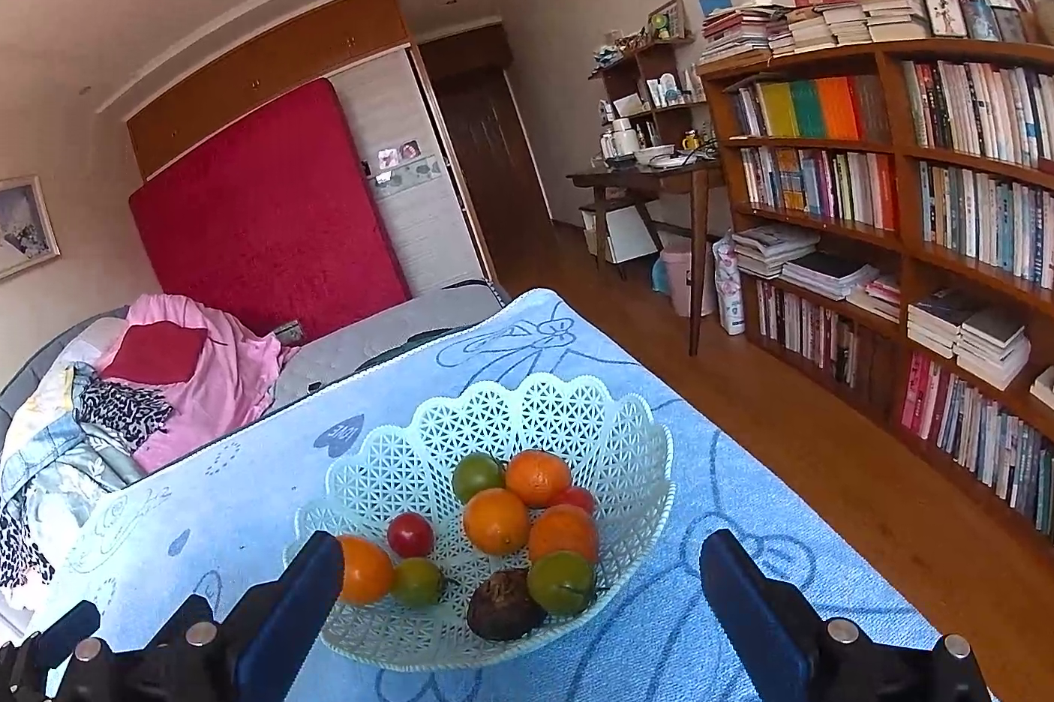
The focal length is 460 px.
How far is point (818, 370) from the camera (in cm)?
139.5
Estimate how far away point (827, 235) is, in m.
1.283
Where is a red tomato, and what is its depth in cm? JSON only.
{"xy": [412, 538], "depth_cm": 26.0}
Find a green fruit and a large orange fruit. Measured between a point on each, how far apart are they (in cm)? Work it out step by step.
Green fruit: at (558, 579), depth: about 18.2 cm
Large orange fruit: at (495, 514), depth: about 24.5 cm
Gap in the image plane: about 3.2 cm
Depth gap = 24.5 - 18.2 = 6.3 cm
Straight-line distance = sqrt(gap in the image plane^2 + depth gap^2) = sqrt(3.2^2 + 6.3^2) = 7.1 cm
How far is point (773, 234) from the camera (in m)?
1.391
